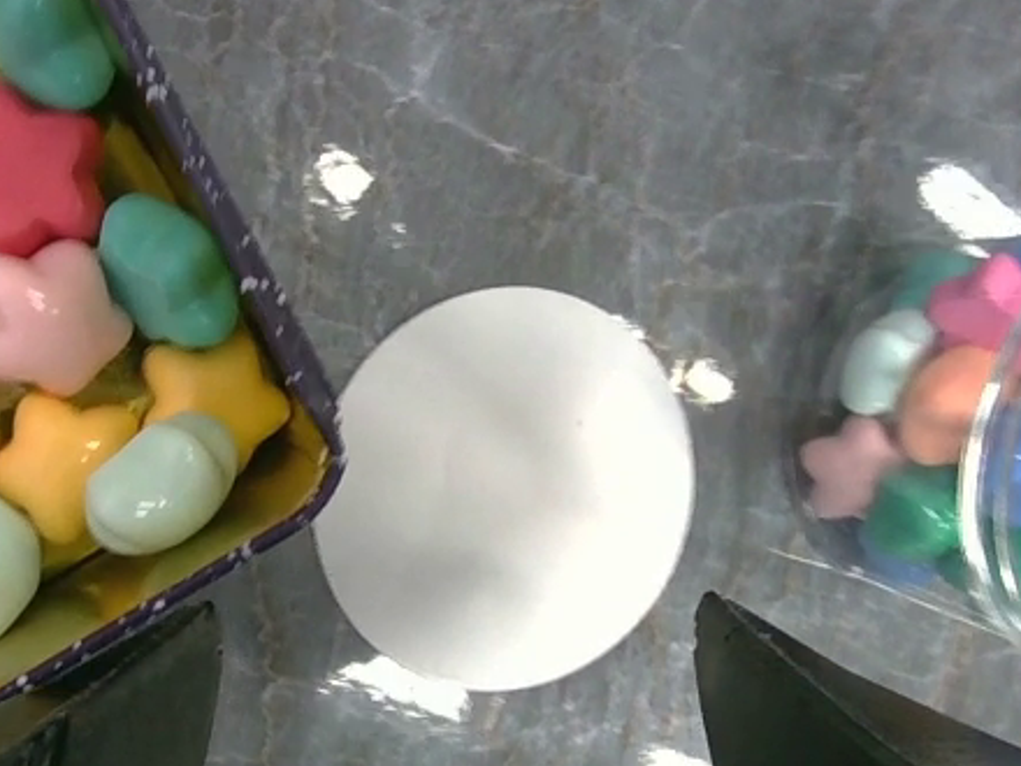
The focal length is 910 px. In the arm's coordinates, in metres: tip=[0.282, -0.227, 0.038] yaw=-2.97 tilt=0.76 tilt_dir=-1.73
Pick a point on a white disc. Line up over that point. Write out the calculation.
White disc: pixel (502, 530)
Going straight down, the gripper lands at: (413, 582)
Offset right in the image: about 0.019 m
Offset up in the image: about 0.009 m
Image right, in the arm's axes = (cos(yaw), sin(yaw)) = (cos(-2.97), sin(-2.97)) = (-0.985, -0.171)
Image up, in the arm's axes = (-sin(yaw), cos(yaw)) = (0.171, -0.985)
Move = offset right * image right + offset up * image up = 0.019 * (-0.985, -0.171) + 0.009 * (0.171, -0.985) = (-0.017, -0.012) m
Goal = tip + move = (0.282, -0.227) + (-0.017, -0.012) = (0.265, -0.239) m
Length of the move = sqrt((-0.017)^2 + (-0.012)^2) = 0.021 m
Lined up before the move (within 0.02 m)? 0.021 >= 0.02, so no
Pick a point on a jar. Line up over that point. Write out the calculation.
Jar: pixel (991, 467)
Going straight down, the gripper lands at: (413, 582)
Offset right in the image: about 0.098 m
Offset up in the image: about 0.024 m
Image right, in the arm's axes = (cos(yaw), sin(yaw)) = (cos(-2.97), sin(-2.97)) = (-0.985, -0.171)
Image up, in the arm's axes = (-sin(yaw), cos(yaw)) = (0.171, -0.985)
Move = offset right * image right + offset up * image up = 0.098 * (-0.985, -0.171) + 0.024 * (0.171, -0.985) = (-0.092, -0.040) m
Goal = tip + move = (0.282, -0.227) + (-0.092, -0.040) = (0.190, -0.267) m
Length of the move = sqrt((-0.092)^2 + (-0.040)^2) = 0.100 m
Lined up before the move (within 0.02 m)? 0.100 >= 0.02, so no
